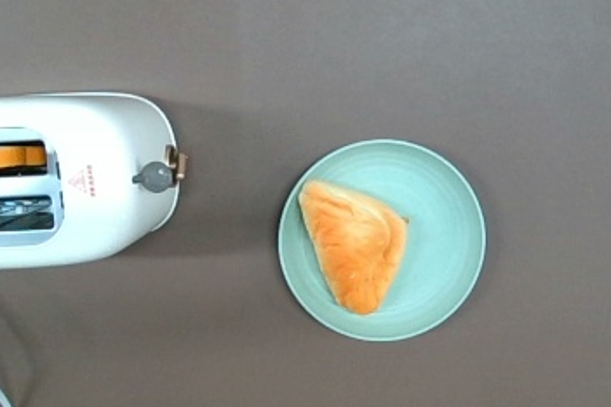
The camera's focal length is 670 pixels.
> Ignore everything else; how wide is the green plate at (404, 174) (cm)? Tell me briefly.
Close to 19.8 cm.
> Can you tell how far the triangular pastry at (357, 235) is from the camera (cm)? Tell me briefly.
About 61.8 cm.
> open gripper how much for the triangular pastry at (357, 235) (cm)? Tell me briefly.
It measures about 9.3 cm.
